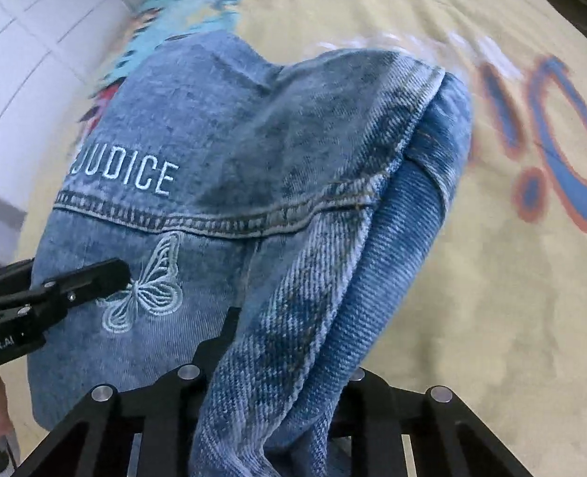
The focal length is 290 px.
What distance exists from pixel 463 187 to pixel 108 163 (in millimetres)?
252

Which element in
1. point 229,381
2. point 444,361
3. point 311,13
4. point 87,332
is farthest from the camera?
point 311,13

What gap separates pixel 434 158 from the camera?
69 mm

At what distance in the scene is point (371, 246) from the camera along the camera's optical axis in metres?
0.071

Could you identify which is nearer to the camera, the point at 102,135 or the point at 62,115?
the point at 102,135

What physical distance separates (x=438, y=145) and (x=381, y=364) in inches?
6.33

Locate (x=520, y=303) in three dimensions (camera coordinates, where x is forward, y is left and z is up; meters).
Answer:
(0.159, -0.166, -0.046)

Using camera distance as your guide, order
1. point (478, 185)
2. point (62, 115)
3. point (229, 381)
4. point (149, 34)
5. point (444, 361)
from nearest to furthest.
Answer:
point (229, 381), point (444, 361), point (478, 185), point (149, 34), point (62, 115)

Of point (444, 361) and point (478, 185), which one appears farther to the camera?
point (478, 185)

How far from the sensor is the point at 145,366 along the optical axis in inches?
4.50

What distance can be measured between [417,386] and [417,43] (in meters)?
0.376

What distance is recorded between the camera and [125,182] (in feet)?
0.447

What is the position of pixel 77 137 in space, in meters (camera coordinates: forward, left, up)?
(0.541, 0.531, 0.255)

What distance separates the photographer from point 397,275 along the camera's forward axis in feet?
0.231

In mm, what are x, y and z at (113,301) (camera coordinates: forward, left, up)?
(127, 93, -33)

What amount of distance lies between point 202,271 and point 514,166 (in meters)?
0.256

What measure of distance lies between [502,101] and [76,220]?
1.222 feet

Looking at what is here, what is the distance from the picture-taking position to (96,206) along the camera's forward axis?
129mm

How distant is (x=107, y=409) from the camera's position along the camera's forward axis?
0.053m

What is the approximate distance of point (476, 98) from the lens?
0.755 feet

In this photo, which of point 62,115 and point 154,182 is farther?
point 62,115

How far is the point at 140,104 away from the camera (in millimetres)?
143

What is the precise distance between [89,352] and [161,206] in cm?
9.1
